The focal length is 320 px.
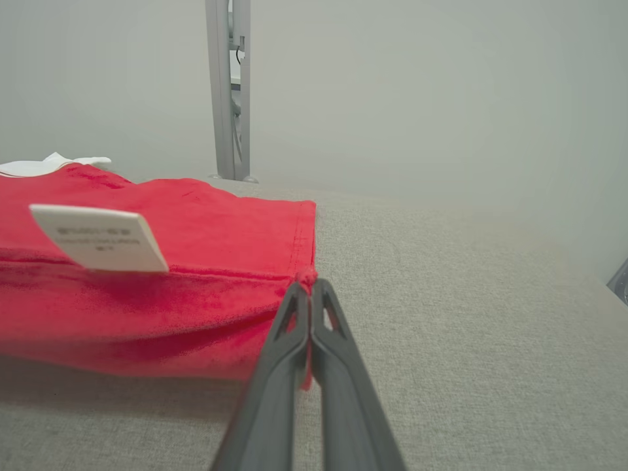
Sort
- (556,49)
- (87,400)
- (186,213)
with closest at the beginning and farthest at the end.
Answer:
(87,400) → (186,213) → (556,49)

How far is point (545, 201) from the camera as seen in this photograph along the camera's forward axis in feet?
2.282

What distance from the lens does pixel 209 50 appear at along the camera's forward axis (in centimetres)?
59.1

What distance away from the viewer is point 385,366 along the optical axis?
19.1cm

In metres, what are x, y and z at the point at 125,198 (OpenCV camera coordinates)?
(-0.179, -0.035, 0.306)

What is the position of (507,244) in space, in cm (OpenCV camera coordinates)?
(20.6, 1.0, 34.8)

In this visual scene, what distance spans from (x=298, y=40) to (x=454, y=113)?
310mm

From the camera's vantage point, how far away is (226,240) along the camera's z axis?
262 mm

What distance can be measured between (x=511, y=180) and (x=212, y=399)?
71.9 centimetres

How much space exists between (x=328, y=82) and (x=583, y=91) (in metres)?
0.451

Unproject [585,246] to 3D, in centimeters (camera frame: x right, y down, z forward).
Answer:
(62.1, 2.6, 74.4)

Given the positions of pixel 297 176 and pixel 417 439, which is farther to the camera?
pixel 297 176

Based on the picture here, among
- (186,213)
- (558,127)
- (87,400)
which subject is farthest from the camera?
(558,127)

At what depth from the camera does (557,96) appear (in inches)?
23.43

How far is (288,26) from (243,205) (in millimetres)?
409

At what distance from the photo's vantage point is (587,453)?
166mm

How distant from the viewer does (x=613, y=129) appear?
2.010 feet

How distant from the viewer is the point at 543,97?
1.961 feet

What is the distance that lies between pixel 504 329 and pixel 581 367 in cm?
5.3

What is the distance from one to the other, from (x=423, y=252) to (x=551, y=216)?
1.914 ft

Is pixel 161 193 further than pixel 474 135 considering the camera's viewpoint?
No

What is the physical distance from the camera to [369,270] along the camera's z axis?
26.6 cm
